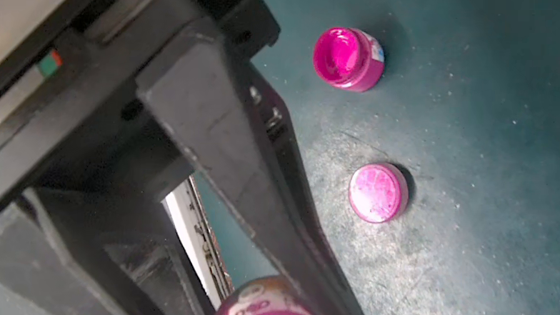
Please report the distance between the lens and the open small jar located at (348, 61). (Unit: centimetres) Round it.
27 centimetres

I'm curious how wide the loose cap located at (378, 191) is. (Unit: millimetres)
34 millimetres

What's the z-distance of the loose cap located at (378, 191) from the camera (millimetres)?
278 millimetres

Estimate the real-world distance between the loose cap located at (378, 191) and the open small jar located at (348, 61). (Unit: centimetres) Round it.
7 centimetres

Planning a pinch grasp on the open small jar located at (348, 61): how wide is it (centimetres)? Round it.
4 centimetres

